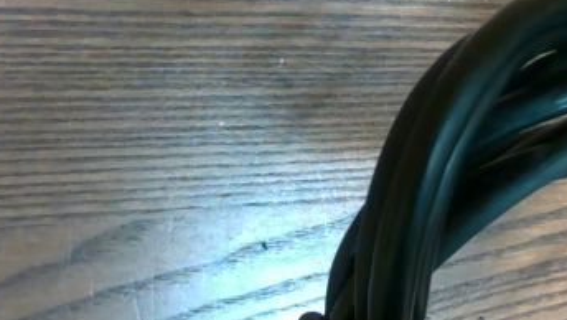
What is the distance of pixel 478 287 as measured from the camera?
0.615 feet

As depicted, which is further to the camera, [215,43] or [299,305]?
[299,305]

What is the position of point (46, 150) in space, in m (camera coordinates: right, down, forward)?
(-0.063, -0.003, 0.157)

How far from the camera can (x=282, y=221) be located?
6.73 inches

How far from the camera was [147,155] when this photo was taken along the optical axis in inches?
6.28

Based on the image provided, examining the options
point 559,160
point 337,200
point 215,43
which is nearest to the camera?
point 559,160

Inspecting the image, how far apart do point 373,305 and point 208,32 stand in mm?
94

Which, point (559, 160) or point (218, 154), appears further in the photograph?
point (218, 154)

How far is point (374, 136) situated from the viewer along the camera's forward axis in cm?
16.1

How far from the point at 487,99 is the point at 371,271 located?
3.1 centimetres

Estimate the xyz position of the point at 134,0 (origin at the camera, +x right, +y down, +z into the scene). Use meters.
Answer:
(-0.037, -0.040, 0.143)

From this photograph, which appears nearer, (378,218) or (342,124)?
(378,218)

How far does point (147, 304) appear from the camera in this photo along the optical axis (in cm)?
17.9

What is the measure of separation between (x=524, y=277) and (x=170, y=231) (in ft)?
0.413

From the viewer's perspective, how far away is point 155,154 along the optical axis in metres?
0.159

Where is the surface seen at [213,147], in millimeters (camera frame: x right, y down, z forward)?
(-19, -4, 160)

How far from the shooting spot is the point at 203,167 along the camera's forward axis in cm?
16.2

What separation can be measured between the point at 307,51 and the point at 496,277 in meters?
0.108

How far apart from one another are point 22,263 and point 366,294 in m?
0.125

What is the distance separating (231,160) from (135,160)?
26 mm

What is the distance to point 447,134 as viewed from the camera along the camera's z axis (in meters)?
0.073

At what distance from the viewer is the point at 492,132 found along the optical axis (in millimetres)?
78

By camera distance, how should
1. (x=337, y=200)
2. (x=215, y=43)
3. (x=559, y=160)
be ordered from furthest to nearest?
(x=337, y=200) > (x=215, y=43) > (x=559, y=160)
